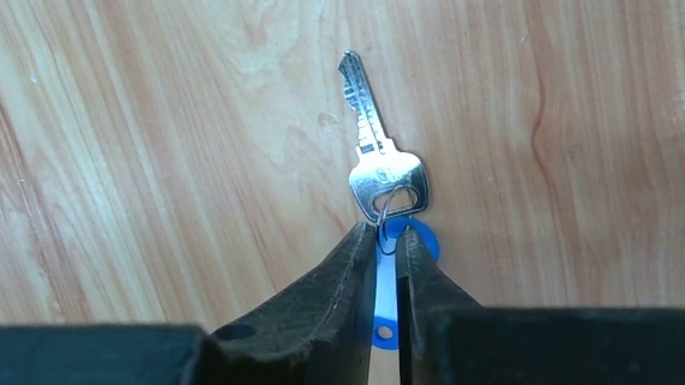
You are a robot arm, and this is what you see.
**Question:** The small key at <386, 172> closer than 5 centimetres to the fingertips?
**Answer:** Yes

